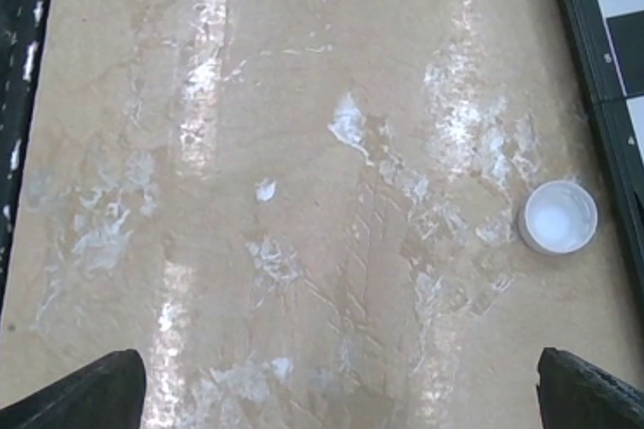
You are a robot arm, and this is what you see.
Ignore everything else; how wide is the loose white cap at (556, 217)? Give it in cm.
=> 3.5 cm.
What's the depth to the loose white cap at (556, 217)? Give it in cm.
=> 29.5 cm.
